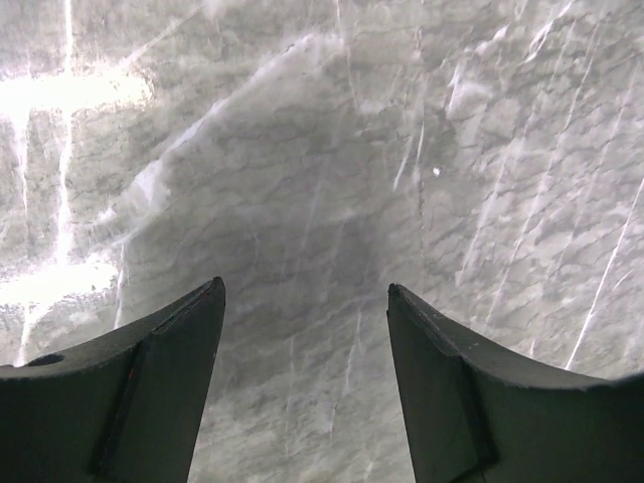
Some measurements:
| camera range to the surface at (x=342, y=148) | 6.4 inches. |
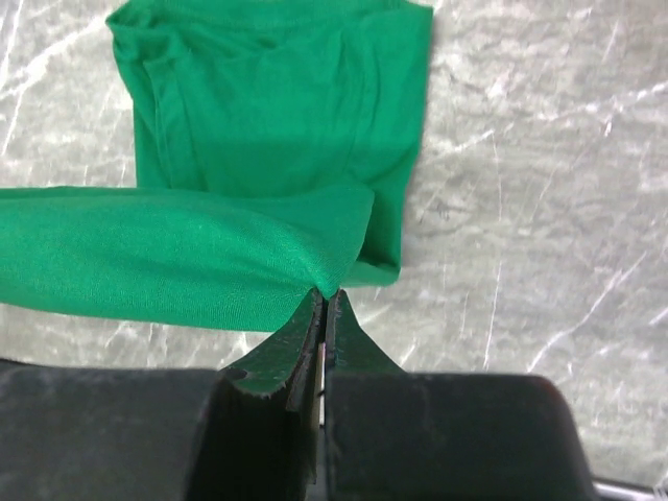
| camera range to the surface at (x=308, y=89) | 12.0 inches. |
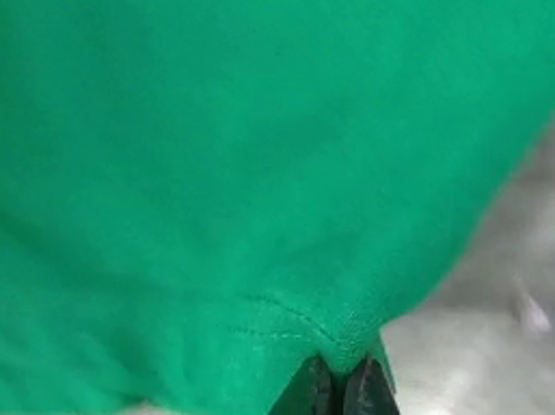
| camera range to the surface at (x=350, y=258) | 6.8 inches. |
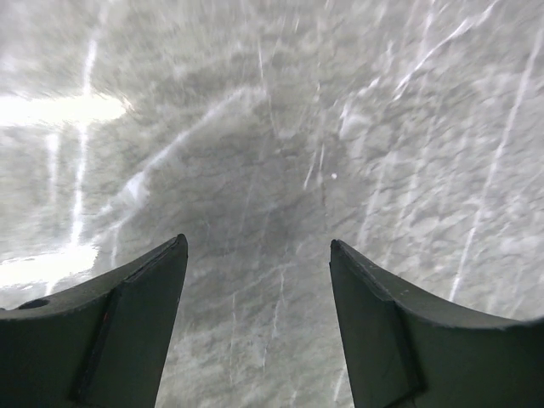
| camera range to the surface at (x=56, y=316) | 2.4 inches. |
